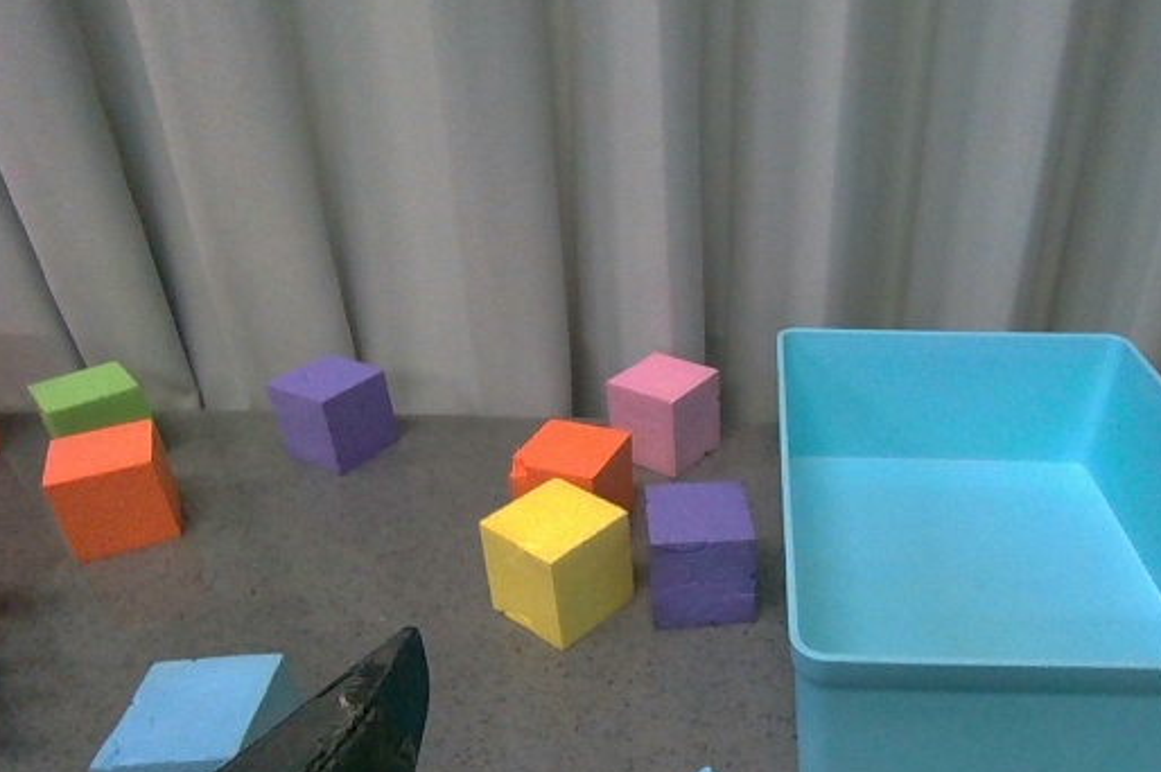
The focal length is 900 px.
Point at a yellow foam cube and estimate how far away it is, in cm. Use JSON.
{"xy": [556, 542], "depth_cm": 47.5}
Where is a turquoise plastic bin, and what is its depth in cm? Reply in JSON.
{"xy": [1013, 513], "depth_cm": 60.5}
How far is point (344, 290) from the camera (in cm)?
70.6
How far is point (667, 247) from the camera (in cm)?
66.2
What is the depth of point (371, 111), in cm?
63.1
